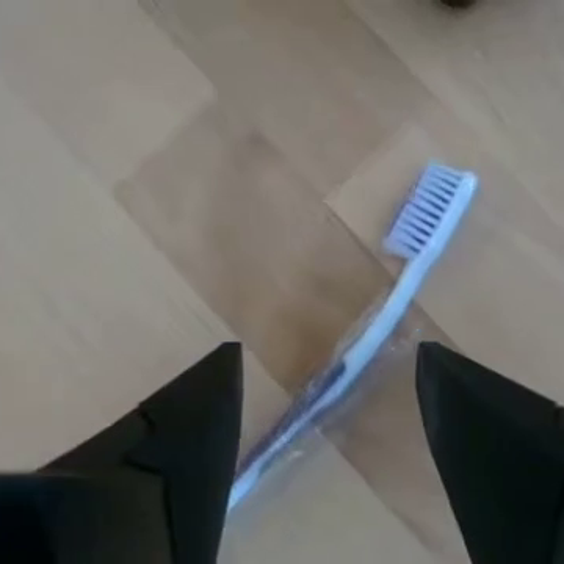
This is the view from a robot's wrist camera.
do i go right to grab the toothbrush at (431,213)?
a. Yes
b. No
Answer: a.
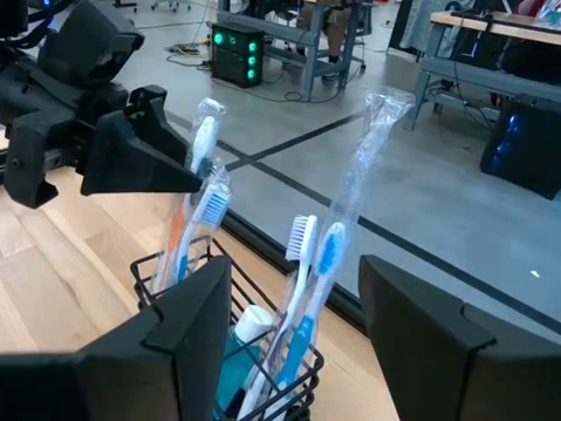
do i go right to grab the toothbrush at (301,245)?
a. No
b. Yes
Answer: b.
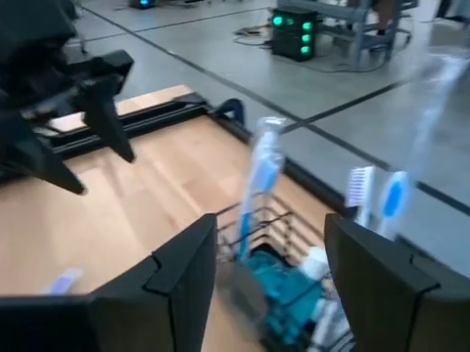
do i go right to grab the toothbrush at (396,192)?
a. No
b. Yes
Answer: b.
